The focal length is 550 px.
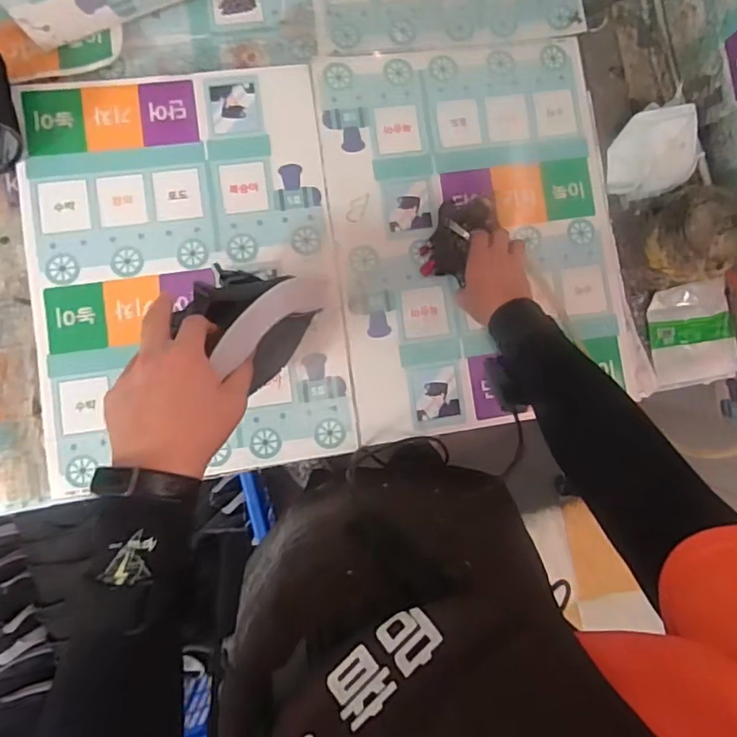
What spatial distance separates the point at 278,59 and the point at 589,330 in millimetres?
580

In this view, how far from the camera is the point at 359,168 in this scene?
2.443 ft

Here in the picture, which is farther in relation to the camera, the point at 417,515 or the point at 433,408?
the point at 433,408

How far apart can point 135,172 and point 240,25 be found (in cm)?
25.6

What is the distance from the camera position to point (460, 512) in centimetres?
59.9

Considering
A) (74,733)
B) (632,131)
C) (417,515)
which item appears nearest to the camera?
(74,733)

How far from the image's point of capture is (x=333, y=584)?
1.591ft

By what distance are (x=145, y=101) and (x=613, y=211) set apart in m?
0.677

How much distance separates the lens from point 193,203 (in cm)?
74.6

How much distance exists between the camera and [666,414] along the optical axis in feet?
2.970

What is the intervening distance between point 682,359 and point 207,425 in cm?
68.9

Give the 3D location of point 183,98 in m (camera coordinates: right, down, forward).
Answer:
(-0.250, -0.371, 0.736)

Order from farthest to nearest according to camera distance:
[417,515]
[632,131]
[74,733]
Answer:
1. [632,131]
2. [417,515]
3. [74,733]

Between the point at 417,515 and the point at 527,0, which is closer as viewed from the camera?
the point at 417,515

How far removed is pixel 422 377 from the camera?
755 millimetres

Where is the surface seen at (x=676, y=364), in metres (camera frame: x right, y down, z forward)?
(0.459, -0.009, 0.794)

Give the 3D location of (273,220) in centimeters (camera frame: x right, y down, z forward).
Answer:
(-12.7, -20.6, 74.8)

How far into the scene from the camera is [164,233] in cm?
74.8

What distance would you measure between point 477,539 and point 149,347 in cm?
33.4

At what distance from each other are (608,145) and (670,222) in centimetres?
16.3

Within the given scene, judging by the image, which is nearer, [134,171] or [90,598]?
[90,598]

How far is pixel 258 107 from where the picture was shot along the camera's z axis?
2.415 feet

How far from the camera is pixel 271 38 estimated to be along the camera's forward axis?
740 millimetres
